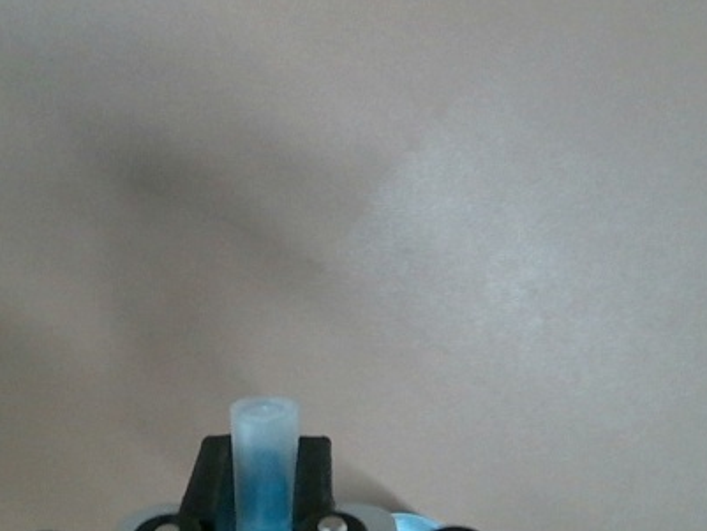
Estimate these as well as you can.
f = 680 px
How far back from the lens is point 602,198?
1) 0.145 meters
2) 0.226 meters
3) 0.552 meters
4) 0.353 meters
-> 4
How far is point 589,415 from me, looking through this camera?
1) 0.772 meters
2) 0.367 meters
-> 2
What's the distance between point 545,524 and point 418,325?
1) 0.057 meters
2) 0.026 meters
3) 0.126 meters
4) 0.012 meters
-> 3
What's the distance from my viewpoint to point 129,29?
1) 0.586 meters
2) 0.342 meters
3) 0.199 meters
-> 2
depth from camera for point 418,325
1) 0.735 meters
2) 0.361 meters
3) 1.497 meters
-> 2
